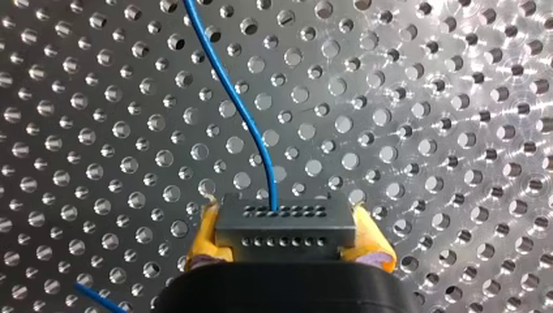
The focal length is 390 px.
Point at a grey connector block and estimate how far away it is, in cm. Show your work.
Pixel: (301, 232)
Endpoints: (215, 227), (354, 231)
Span in the image = sqrt((354 - 215)^2 + (231 - 227)^2) = 139 px
True span: about 4.0 cm
Depth = focal length * true span / span in the image = 390 * 4.0 / 139 = 11.2 cm
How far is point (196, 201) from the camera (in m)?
0.218
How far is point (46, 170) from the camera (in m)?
0.222
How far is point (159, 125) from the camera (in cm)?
21.7
